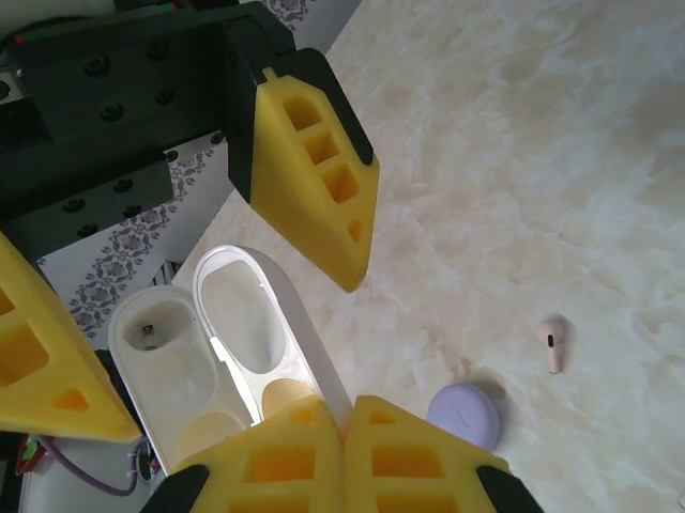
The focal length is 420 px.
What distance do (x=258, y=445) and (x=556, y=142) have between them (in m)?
0.330

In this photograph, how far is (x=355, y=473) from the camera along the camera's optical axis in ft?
0.201

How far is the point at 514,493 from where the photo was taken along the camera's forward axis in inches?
2.21

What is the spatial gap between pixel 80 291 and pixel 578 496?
78.3 centimetres

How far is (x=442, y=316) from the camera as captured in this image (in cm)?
33.4

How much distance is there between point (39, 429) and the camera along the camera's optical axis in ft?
0.268

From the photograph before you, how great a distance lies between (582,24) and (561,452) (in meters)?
0.330

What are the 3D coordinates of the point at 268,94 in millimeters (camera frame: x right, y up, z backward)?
(-21, 46, -116)

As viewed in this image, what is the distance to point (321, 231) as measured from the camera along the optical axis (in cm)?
12.2

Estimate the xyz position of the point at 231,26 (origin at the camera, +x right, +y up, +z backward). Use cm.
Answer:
(-3.2, 6.9, -12.2)

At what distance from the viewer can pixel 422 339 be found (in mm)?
339

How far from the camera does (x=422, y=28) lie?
49.4cm

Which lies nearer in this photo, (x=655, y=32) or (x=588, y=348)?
(x=588, y=348)

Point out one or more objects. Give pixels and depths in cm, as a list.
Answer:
- round purple case (465, 416): 27.1 cm

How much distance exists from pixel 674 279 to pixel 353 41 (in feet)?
1.684

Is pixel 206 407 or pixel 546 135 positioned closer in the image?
pixel 206 407

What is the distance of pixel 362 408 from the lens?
0.084 metres

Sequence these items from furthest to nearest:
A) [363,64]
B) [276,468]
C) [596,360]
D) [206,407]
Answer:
1. [363,64]
2. [596,360]
3. [206,407]
4. [276,468]
